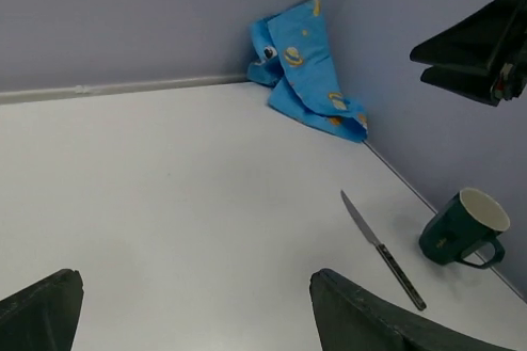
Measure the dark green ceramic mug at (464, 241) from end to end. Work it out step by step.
Physical span ≈ 11.8 cm
Endpoints: (444, 264), (499, 204)
Apparent span = sqrt((499 - 444)^2 + (264 - 204)^2) = 81 px
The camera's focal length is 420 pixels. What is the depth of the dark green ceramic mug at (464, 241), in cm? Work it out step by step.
Distance = focal length * physical span / apparent span = 420 * 11.8 / 81 = 61.2 cm
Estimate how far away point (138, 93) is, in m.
0.714
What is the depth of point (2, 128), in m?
0.567
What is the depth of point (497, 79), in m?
0.401
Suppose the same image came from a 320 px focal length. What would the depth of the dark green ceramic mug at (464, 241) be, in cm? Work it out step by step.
Distance = focal length * physical span / apparent span = 320 * 11.8 / 81 = 46.6 cm
